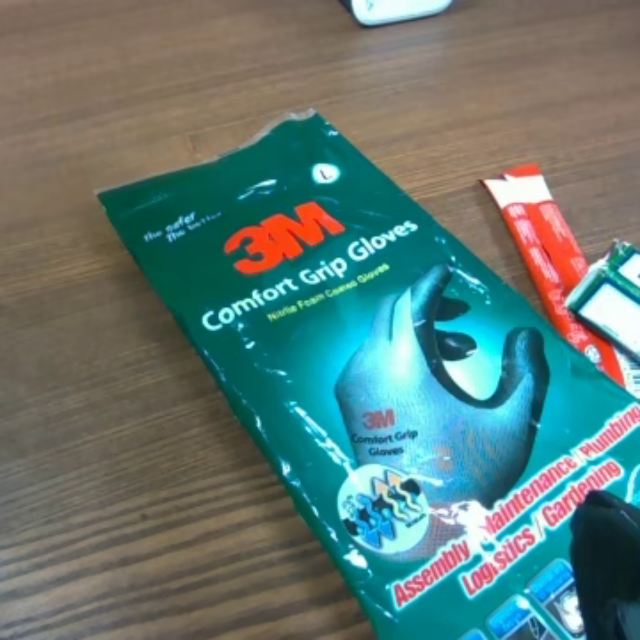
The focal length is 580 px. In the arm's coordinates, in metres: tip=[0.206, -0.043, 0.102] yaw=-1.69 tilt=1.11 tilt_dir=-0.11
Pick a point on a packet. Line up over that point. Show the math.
Packet: at (440, 425)
Spot straight below the gripper: below the image
Gap right in the image ≈ 0.059 m
Gap up in the image ≈ 0.070 m
Image right, in the arm's axes = (cos(yaw), sin(yaw)) = (cos(-1.69), sin(-1.69)) = (-0.119, -0.993)
Image up, in the arm's axes = (-sin(yaw), cos(yaw)) = (0.993, -0.119)
Move = gap right × image right + gap up × image up = 0.059 × (-0.119, -0.993) + 0.070 × (0.993, -0.119) = (0.062, -0.067) m
Target = tip + move = (0.206, -0.043) + (0.062, -0.067) = (0.268, -0.110) m
Length of the move = √(0.062² + (-0.067)²) = 0.091 m
Lined up to begin with (within 0.02 m)? 0.091 ≥ 0.02, so no
